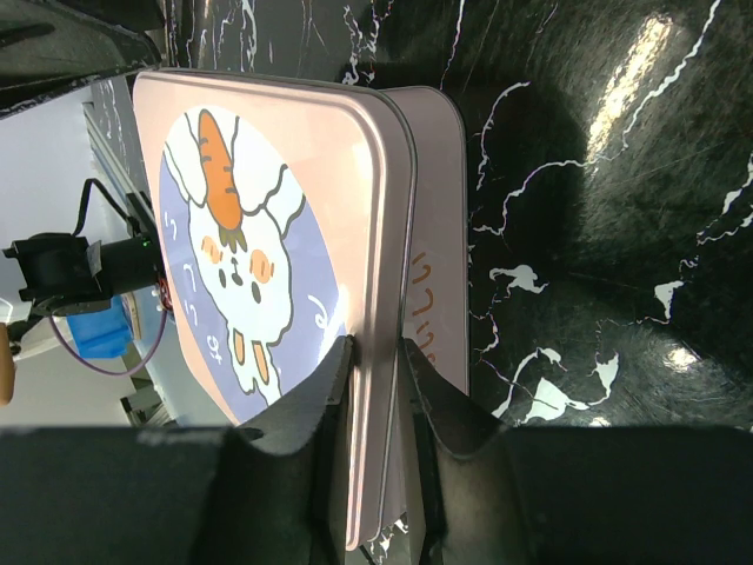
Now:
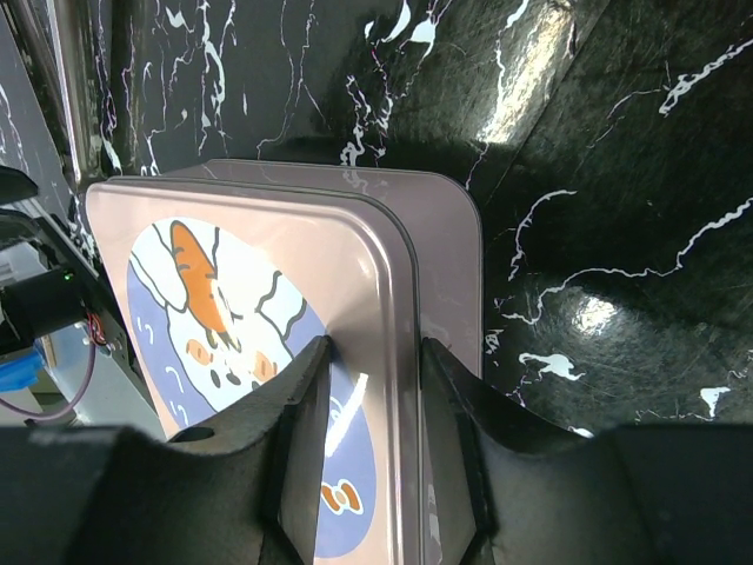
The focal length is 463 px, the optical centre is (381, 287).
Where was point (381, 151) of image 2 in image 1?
[371, 75]
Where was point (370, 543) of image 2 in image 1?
hidden
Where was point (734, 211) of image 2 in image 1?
[673, 74]
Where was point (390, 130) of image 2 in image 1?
[377, 52]
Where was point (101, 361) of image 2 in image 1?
[170, 328]
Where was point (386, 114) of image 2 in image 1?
[374, 37]
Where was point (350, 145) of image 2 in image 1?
[347, 75]
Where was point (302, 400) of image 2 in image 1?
on the gripper
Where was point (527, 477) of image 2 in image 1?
on the gripper
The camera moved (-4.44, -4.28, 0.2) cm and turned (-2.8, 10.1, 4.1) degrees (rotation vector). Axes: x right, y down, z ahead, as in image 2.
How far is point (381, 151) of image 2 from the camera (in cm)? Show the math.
Match in image 1: (371, 75)
Lens distortion: small
Corrected for the turn = (371, 75) rotated by (2.8, -10.1, -4.1) degrees = (270, 46)
Parallax in x = 270 - 381 = -111 px
Pixels from centre = 270 - 381 = -111 px
Depth = (focal length * move right - pixels from centre * move ahead) / parallax = (463 * (-4.44) - (-111) * 0.2) / (-111) = (-2055.72 - (-22.2)) / (-111) = -2033.52 / (-111) = 18.3 cm
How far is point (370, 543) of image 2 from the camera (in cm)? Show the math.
Match in image 1: hidden, so can't triangulate
Estimated depth: about 16.9 cm
